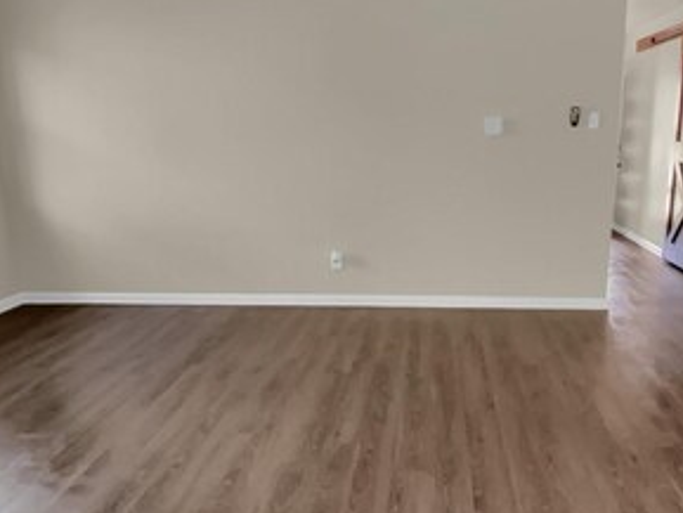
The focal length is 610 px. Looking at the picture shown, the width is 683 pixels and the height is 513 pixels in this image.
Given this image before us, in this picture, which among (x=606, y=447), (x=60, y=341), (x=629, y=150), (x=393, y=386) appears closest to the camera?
(x=606, y=447)

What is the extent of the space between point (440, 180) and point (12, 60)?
307cm

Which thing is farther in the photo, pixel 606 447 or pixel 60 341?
pixel 60 341

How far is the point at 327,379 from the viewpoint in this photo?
3.22 metres

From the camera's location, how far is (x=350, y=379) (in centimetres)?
321

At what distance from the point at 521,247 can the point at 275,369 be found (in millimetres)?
2011

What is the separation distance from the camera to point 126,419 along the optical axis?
289cm

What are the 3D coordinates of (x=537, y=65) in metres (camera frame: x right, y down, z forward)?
(1.35, -1.29, 4.05)

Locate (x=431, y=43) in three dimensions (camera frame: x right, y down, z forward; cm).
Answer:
(63, -143, 413)

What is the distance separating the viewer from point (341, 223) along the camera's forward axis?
444 centimetres

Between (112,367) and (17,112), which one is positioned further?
(17,112)

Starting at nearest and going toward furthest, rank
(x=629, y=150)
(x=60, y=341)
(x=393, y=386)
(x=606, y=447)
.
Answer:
(x=606, y=447), (x=393, y=386), (x=60, y=341), (x=629, y=150)

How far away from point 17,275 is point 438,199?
3206 mm

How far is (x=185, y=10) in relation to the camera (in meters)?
4.30

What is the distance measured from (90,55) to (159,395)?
8.44 feet

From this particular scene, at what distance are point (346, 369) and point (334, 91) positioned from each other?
1.98m

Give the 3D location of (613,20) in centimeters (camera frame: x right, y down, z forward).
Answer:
(182, -156, 391)

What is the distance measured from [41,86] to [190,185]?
3.95ft

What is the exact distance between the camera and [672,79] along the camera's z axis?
570cm

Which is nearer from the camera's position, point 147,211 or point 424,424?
point 424,424

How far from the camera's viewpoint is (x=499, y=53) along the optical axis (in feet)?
13.4

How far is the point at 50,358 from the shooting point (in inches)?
147

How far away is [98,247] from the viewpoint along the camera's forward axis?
4751 mm
